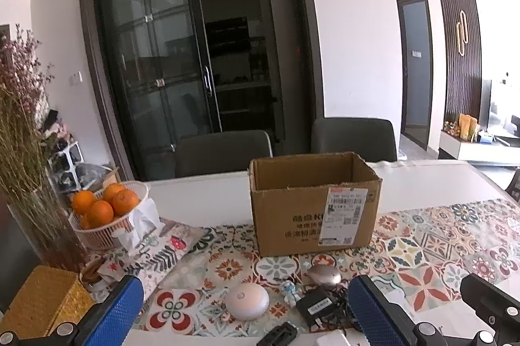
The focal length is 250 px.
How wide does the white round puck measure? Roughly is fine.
Around 7 centimeters.
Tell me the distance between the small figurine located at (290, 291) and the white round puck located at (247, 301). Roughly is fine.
Around 8 centimeters.
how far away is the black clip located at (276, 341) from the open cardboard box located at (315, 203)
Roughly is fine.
Around 23 centimeters.
